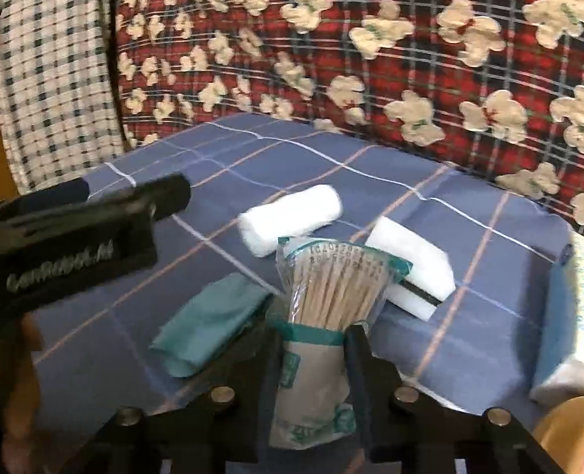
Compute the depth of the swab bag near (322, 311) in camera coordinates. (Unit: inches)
Around 4.7 in.
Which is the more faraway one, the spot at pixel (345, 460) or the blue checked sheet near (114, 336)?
The blue checked sheet near (114, 336).
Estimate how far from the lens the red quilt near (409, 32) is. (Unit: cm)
Around 26.8 cm.
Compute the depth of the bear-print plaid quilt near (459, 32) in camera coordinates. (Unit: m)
Around 0.232 m.
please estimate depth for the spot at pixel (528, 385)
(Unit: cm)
Around 12.9 cm.
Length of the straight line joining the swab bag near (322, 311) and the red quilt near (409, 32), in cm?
Around 31.5 cm.
